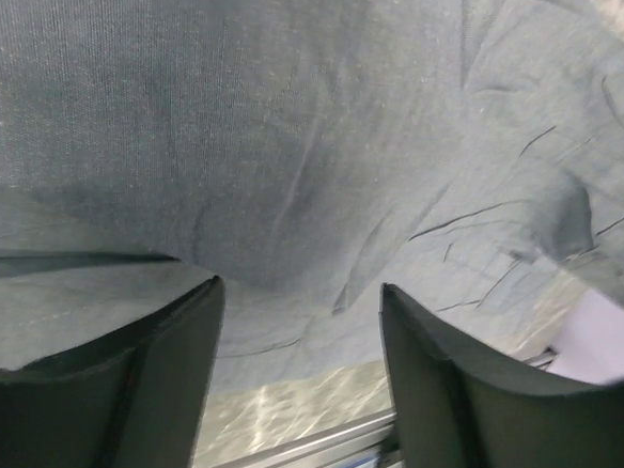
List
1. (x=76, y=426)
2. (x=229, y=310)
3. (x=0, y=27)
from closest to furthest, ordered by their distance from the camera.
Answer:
(x=76, y=426) < (x=0, y=27) < (x=229, y=310)

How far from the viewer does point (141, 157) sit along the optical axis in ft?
0.462

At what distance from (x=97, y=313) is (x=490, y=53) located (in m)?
0.204

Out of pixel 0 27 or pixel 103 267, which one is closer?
pixel 0 27

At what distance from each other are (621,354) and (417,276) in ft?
1.623

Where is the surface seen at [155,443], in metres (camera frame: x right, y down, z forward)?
(-0.034, 0.046, 0.091)

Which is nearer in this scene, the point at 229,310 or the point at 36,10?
the point at 36,10

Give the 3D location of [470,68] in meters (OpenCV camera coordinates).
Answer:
(0.072, -0.075, 0.190)

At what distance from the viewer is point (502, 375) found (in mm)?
68

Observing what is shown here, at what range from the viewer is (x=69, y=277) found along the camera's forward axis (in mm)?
153

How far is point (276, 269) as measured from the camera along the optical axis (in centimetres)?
20.1

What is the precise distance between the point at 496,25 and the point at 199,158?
141 mm

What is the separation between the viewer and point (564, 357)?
2.107ft

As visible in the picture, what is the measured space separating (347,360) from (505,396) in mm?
257

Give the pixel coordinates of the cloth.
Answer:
(297, 140)

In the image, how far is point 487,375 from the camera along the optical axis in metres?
0.069

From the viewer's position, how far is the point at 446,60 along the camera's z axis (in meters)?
0.179

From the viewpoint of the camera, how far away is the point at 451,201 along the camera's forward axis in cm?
24.8
